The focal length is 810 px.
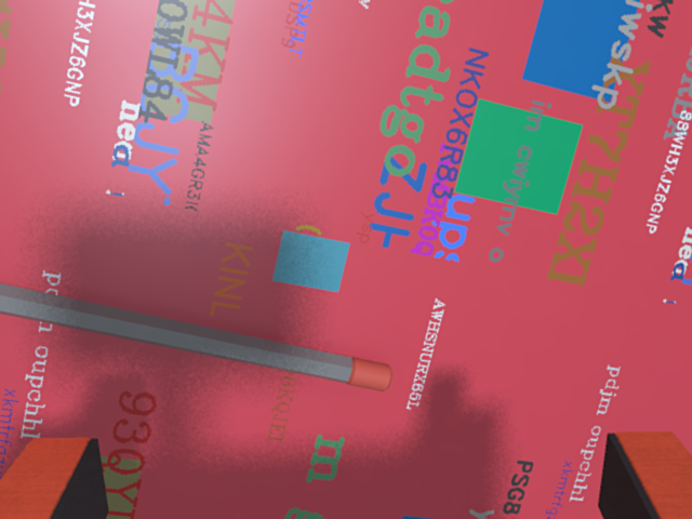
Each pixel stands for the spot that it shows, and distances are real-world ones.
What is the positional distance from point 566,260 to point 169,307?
0.126m

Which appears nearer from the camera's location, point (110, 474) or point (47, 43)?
point (47, 43)

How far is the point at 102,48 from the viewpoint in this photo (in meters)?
0.217

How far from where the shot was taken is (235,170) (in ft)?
0.760

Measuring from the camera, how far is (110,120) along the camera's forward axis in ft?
0.728

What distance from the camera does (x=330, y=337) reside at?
0.250 metres

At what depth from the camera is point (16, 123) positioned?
217 millimetres

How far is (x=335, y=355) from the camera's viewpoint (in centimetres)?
24.7

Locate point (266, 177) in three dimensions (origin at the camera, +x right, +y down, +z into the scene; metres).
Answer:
(-0.023, -0.024, 0.234)

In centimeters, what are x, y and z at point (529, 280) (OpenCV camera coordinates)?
(5.9, 0.7, 25.9)

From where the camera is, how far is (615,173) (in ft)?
0.841

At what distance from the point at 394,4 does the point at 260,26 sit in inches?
1.52

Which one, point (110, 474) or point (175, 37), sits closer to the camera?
point (175, 37)

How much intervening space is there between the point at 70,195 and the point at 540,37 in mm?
143

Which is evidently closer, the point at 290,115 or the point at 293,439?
the point at 290,115

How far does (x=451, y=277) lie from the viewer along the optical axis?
0.253m

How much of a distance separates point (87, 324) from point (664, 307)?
0.609 feet
